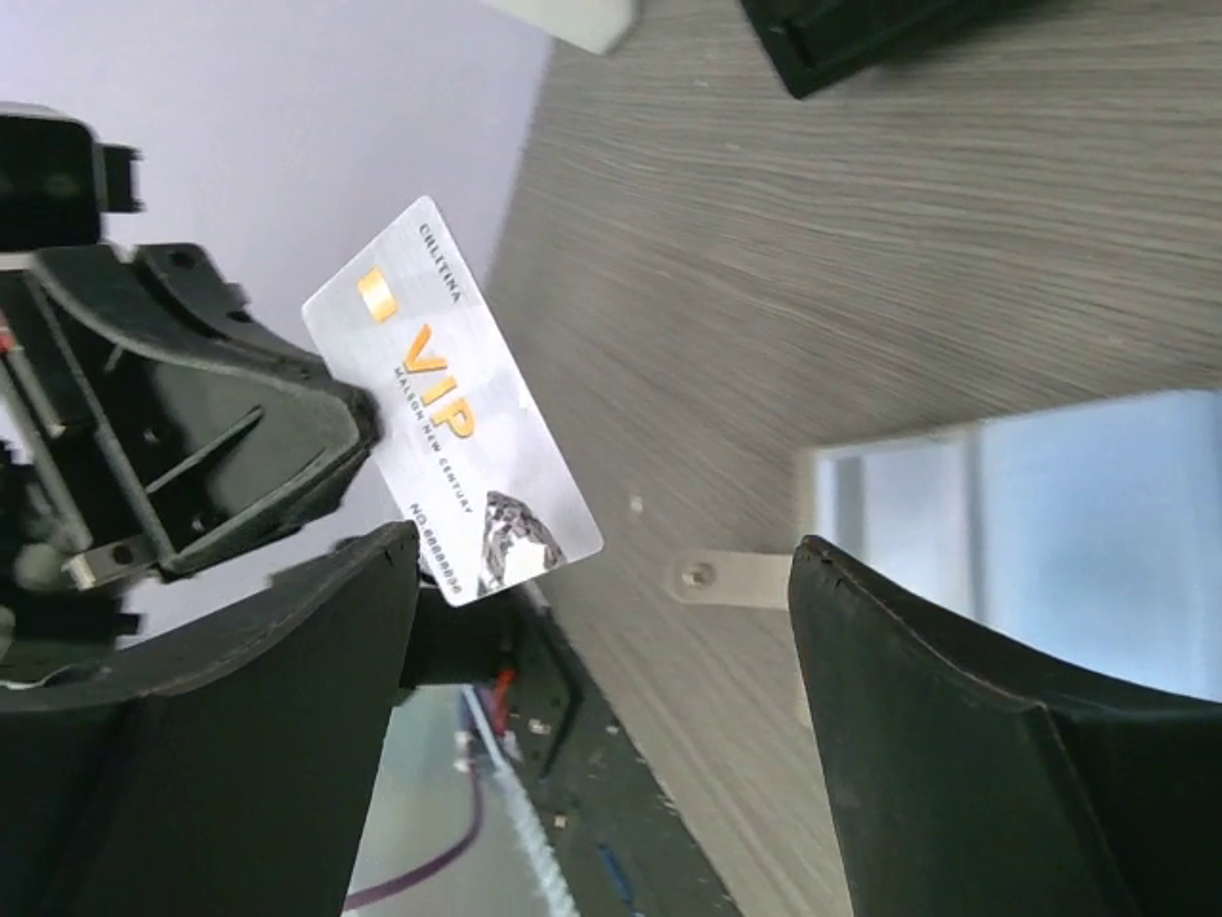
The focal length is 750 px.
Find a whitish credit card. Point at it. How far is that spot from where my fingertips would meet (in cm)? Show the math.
Where the fingertips would meet: pixel (599, 548), depth ≈ 14.9 cm
Whitish credit card: pixel (401, 323), depth ≈ 17.1 cm
Forward = object depth - fingertip depth = 17.1 - 14.9 = 2.2 cm
Right of the fingertips ≈ -4.6 cm
Down from the fingertips ≈ -4.9 cm
Straight-line distance = √(forward² + right² + down²) = √(2.2² + (-4.6)² + (-4.9)²) = 7.1 cm
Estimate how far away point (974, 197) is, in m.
0.249
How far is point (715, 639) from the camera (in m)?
0.334
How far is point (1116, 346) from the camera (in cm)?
20.5
